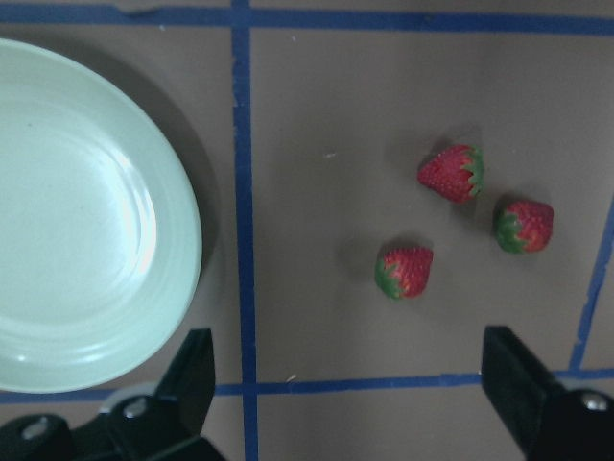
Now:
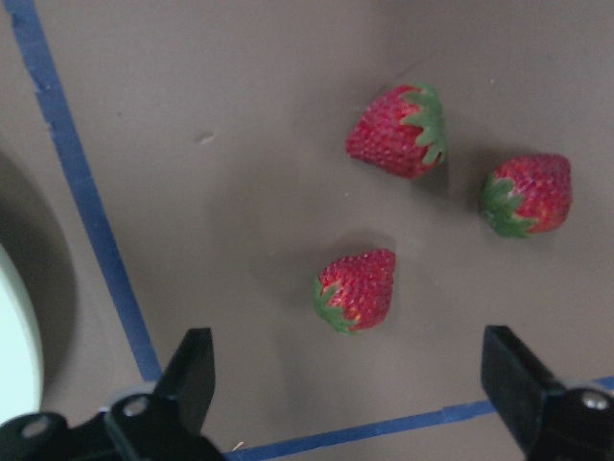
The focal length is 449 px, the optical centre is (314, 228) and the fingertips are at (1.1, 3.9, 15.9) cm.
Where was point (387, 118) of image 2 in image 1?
[452, 163]
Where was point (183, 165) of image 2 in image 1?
[310, 168]
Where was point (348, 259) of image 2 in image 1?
[404, 249]
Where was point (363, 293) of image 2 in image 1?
[414, 271]
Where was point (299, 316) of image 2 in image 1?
[358, 285]
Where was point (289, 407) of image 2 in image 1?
[333, 354]
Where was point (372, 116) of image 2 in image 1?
[442, 160]
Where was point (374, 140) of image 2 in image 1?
[441, 175]
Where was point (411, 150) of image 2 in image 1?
[463, 185]
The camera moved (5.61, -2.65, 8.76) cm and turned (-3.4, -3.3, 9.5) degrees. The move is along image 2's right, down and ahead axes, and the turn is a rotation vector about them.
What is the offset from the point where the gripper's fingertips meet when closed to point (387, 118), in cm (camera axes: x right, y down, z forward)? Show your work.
Match in image 1: (452, 163)
Lens distortion: small
With the camera's turn undone = (452, 163) rotated by (3.4, 3.3, -9.5) degrees = (467, 109)
Disparity in x = 467 - 387 = 80 px
Pixels from centre = 467 - 314 = 153 px
Depth = (focal length * move right - pixels from centre * move ahead) / disparity = (449 * 5.61 - 153 * 8.76) / 80 = (2518.89 - 1340.28) / 80 = 1178.61 / 80 = 14.7 cm
Right of the camera = (x - centre x) * depth / focal length = (387 - 314) * 14.7 / 449 = 2.4 cm
Down from the camera = (y - centre y) * depth / focal length = (118 - 228) * 14.7 / 449 = -3.6 cm
From the fingertips = (right, down, depth) - fingertips = (2.4, -3.6, 14.7) - (1.1, 3.9, 15.9) = (1.3, -7.5, -1.2) cm
If I closed now, would that point be between the fingertips? no
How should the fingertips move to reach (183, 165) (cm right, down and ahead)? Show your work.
Match in image 1: (310, 168)
Lens distortion: small
With the camera's turn undone = (310, 168) rotated by (3.4, 3.3, -9.5) degrees = (324, 140)
Disparity in x = 324 - 183 = 141 px
Pixels from centre = 324 - 314 = 10 px
Depth = (focal length * move right - pixels from centre * move ahead) / disparity = (449 * 5.61 - 10 * 8.76) / 141 = (2518.89 - 87.6) / 141 = 2431.29 / 141 = 17.2 cm
Right of the camera = (x - centre x) * depth / focal length = (183 - 314) * 17.2 / 449 = -5.0 cm
Down from the camera = (y - centre y) * depth / focal length = (165 - 228) * 17.2 / 449 = -2.4 cm
From the fingertips = (right, down, depth) - fingertips = (-5.0, -2.4, 17.2) - (1.1, 3.9, 15.9) = (-6.1, -6.3, 1.3) cm
If I closed now, would that point be between the fingertips? no
